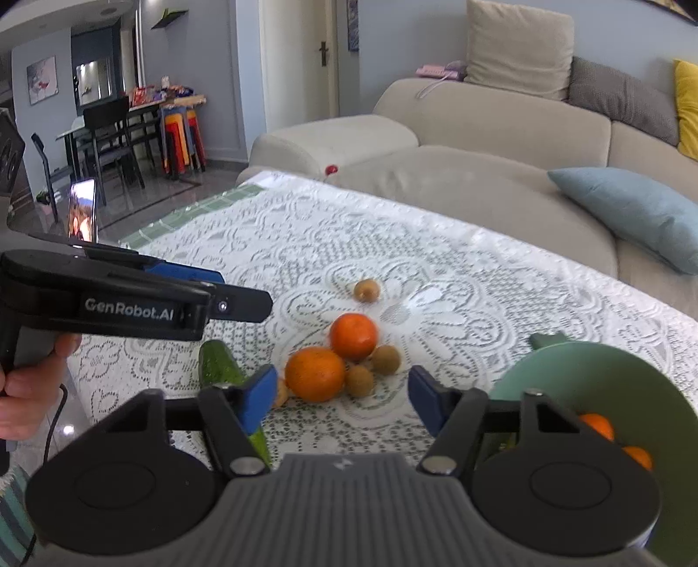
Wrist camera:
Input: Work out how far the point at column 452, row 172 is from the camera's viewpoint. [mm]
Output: Around 748 millimetres.
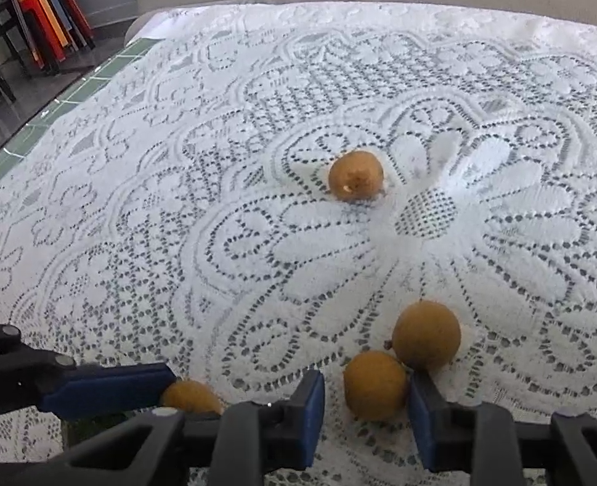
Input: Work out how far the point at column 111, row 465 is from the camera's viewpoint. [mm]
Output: Around 76 millimetres.
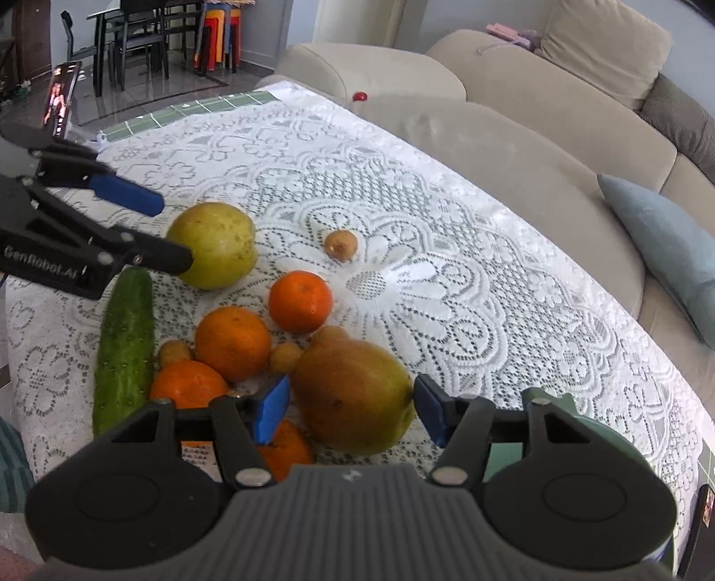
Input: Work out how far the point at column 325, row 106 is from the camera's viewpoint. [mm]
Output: Around 559 millimetres.
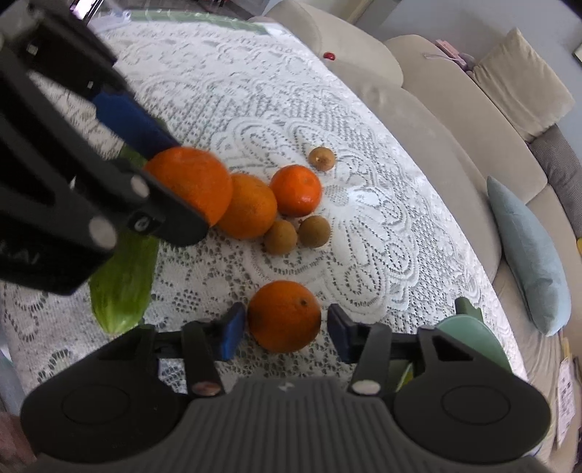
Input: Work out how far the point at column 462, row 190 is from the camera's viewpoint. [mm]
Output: Around 536 millimetres.
